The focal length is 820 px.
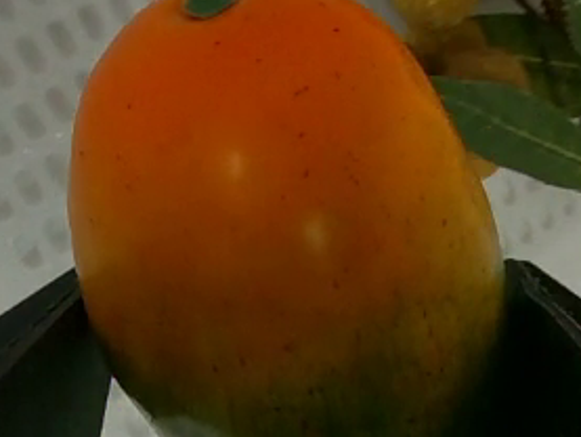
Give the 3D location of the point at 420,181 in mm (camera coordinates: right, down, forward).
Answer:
(17, -5, 104)

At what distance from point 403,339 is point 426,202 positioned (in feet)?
0.057

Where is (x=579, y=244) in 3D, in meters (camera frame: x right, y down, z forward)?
(0.098, 0.009, 0.276)

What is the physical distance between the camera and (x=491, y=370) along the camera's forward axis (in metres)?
0.118

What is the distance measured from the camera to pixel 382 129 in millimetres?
103

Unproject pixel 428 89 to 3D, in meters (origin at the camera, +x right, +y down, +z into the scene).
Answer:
(0.019, -0.018, 0.114)

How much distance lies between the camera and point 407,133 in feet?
0.344

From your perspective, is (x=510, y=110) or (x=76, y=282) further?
(x=510, y=110)

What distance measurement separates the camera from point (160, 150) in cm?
10.2

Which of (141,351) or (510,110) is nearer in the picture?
(141,351)

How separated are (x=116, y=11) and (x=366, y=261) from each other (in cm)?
15.4

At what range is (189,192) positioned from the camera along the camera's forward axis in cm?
10.0

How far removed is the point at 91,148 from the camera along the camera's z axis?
0.110 metres

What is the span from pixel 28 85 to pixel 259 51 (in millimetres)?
141

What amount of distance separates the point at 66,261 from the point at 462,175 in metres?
0.153

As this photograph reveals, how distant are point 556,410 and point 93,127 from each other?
74mm

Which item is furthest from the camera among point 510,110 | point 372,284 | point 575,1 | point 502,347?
point 510,110

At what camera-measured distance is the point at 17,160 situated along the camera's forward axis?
0.228 metres

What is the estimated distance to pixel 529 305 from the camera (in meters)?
0.124

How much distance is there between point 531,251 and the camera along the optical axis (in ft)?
0.910

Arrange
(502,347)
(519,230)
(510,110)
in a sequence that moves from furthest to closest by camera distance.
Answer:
(519,230)
(510,110)
(502,347)

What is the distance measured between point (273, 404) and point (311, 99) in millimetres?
39

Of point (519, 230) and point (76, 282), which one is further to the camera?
point (519, 230)
